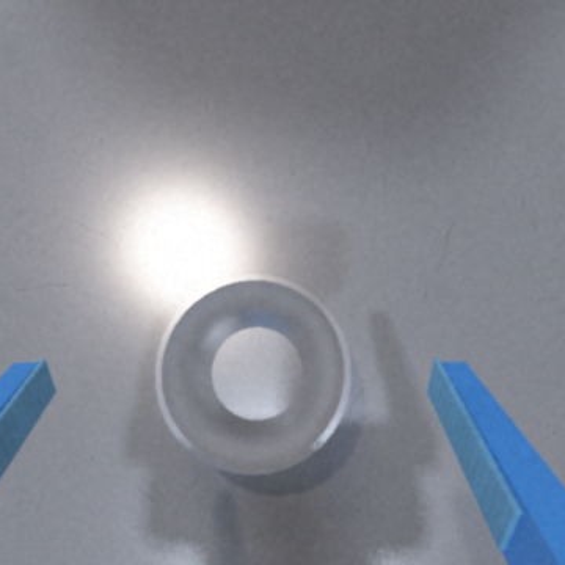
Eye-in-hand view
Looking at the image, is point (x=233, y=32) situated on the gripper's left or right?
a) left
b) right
a
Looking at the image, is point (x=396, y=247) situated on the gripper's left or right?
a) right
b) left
a
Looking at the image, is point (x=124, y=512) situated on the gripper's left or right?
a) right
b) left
b
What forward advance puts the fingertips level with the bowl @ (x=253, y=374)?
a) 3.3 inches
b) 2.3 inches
a
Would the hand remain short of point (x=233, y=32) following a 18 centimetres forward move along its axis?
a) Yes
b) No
a
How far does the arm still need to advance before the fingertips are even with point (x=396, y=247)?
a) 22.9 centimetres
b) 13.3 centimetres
b
